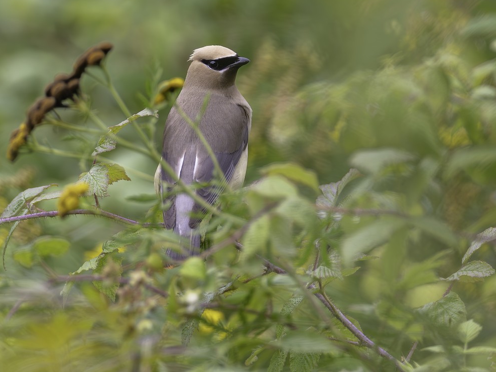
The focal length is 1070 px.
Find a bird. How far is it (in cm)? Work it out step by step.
Pixel: (191, 150)
Edges: (177, 258), (223, 46)
Size in the image = √((223 − 177)² + (258 − 46)²) = 217 px
Real size ≈ 14.0 cm
Depth = focal length × real size / size in the image = 1070 × 14.0 / 217 = 69.0 cm
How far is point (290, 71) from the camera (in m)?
0.751
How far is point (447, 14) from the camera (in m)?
0.662
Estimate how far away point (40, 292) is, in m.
0.420
